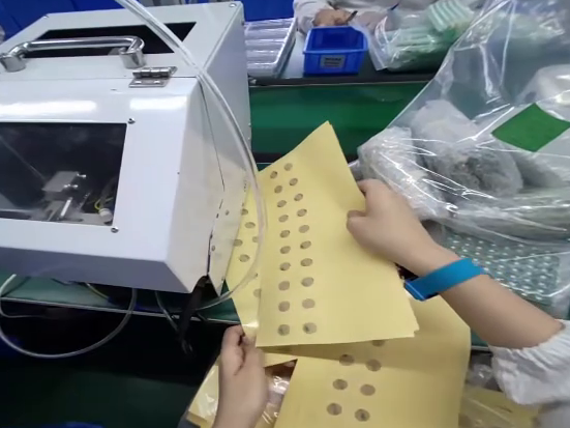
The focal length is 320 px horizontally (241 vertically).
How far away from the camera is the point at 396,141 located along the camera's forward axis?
1.298 feet

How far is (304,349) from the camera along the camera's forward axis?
13.46 inches

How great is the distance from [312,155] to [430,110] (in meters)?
0.155

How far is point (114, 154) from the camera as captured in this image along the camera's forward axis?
0.200 meters

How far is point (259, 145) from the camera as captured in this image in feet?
3.065

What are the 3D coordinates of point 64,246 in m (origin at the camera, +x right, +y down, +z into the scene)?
(-0.144, 0.027, 0.187)

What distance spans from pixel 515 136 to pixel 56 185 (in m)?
0.419

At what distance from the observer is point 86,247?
18.7cm

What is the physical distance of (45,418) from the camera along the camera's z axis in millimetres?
888

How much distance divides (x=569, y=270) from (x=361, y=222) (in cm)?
23.2

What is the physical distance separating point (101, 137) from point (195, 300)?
9.15 inches

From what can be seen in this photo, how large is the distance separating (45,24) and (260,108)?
61.8 centimetres

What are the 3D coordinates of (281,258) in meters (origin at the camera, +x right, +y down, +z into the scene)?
(-0.007, 0.074, 0.402)

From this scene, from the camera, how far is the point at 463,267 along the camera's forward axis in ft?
0.945

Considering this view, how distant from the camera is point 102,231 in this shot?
18.9 centimetres

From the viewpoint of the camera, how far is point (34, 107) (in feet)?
0.673

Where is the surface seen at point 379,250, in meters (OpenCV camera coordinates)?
(0.085, 0.047, 0.317)
